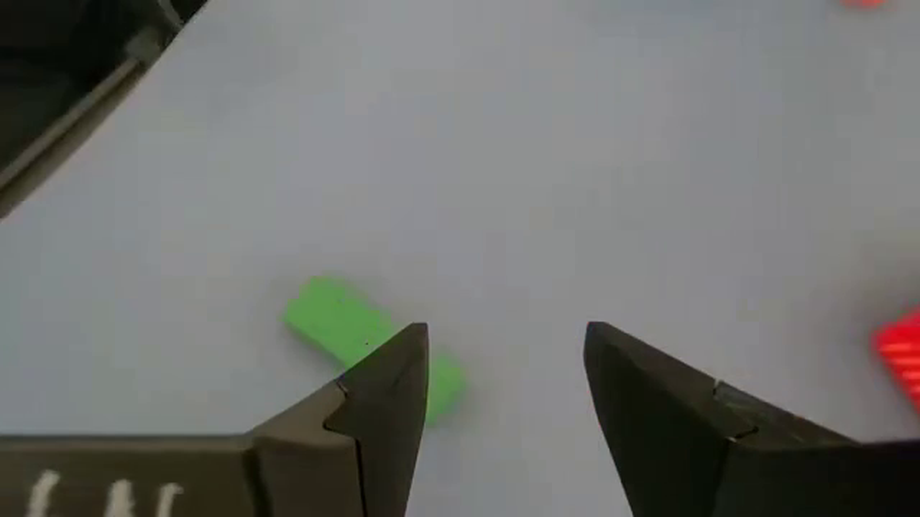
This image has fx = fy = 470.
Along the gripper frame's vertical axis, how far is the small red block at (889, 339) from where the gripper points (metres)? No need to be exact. down: 0.05
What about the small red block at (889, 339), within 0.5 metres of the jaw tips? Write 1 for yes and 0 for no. 1
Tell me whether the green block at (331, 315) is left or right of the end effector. left
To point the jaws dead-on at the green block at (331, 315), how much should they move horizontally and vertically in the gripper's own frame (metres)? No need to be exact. left: 0.06, down: 0.03
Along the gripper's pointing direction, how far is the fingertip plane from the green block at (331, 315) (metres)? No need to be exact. 0.08
